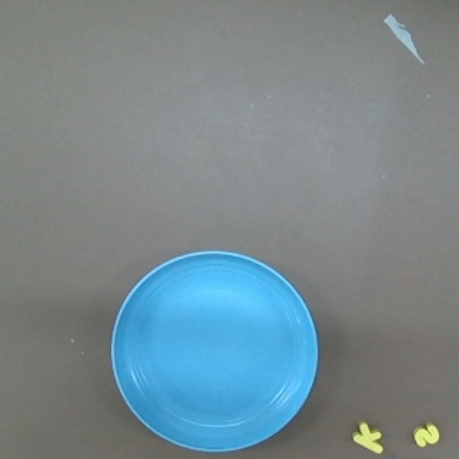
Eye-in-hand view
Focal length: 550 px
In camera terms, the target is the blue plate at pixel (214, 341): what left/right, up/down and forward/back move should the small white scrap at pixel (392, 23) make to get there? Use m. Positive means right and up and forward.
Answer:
(-0.169, -0.300, +0.035)
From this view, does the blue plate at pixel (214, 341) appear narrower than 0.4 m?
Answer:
Yes.
